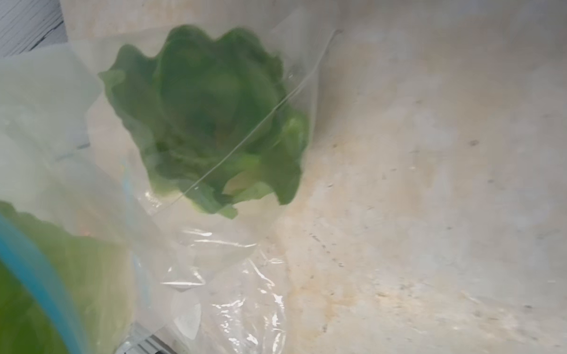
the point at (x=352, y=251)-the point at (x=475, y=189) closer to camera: the point at (x=475, y=189)
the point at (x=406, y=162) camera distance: 20.9 cm
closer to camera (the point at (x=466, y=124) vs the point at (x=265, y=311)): the point at (x=466, y=124)
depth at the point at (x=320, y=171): 24.8 cm
